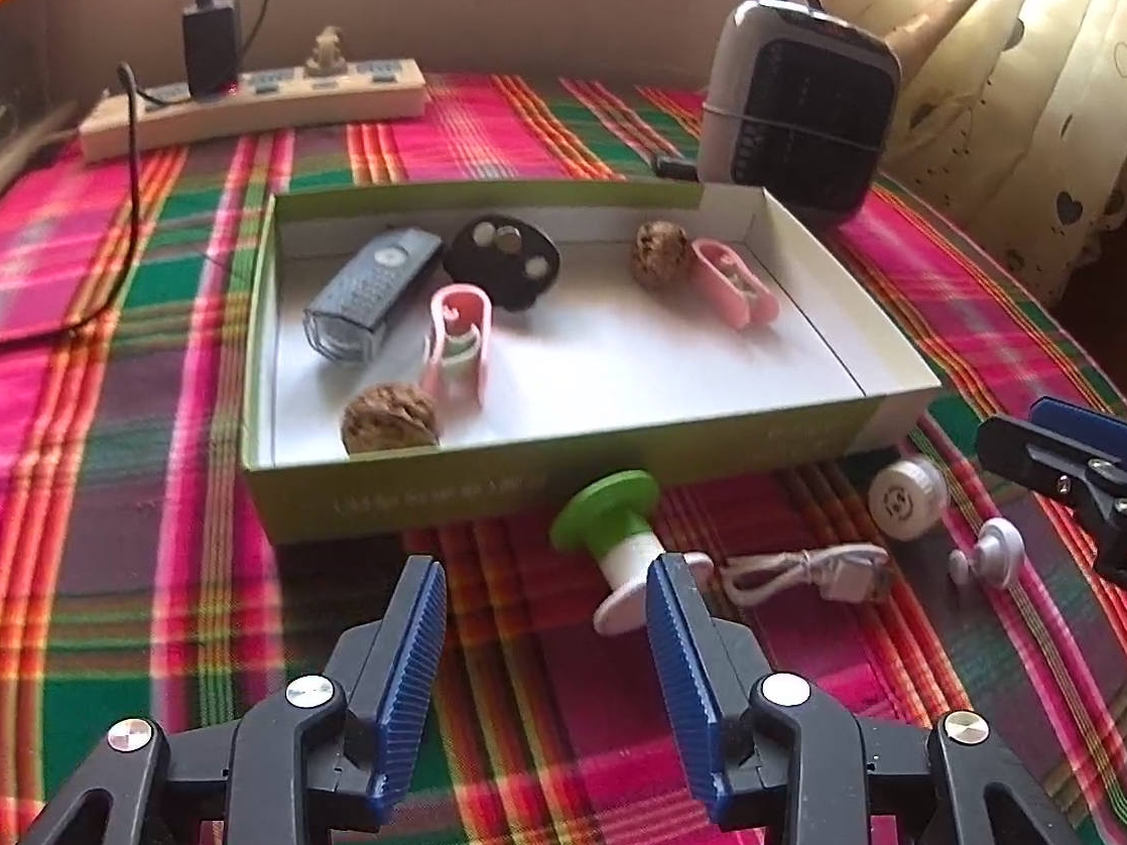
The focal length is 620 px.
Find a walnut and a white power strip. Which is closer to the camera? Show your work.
Walnut: pixel (389, 416), depth ≈ 16.8 cm
White power strip: pixel (378, 89), depth ≈ 36.9 cm
Depths: 16.8 < 36.9
Closer to the camera: walnut
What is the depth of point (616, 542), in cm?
15.4
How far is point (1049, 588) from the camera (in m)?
0.186
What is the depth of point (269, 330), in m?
0.202
